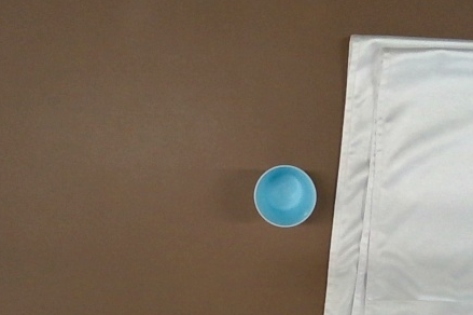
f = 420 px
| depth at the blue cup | 596 mm |
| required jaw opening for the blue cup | 85 mm |
